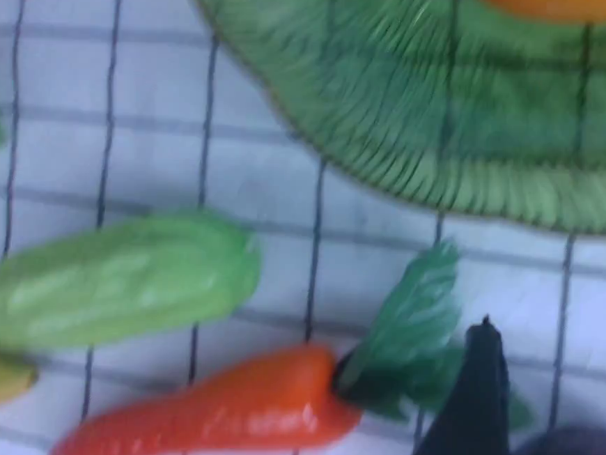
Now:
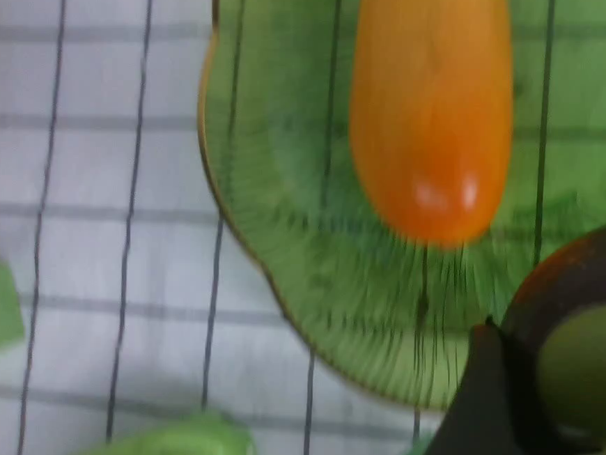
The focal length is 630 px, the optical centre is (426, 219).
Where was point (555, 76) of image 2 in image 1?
out of view
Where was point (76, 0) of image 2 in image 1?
out of view
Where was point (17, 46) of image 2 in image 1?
out of view
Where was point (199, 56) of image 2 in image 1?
out of view
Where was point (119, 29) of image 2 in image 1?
out of view
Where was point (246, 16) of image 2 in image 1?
out of view
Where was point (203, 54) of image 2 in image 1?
out of view
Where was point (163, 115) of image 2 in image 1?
out of view
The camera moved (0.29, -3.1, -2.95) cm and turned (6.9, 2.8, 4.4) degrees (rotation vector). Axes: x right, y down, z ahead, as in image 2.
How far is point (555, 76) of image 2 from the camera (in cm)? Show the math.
Same point in image 1: out of view, so can't triangulate
Estimated depth ≈ 26.1 cm
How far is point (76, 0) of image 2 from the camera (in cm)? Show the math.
Same point in image 1: out of view, so can't triangulate
Estimated depth ≈ 31.2 cm
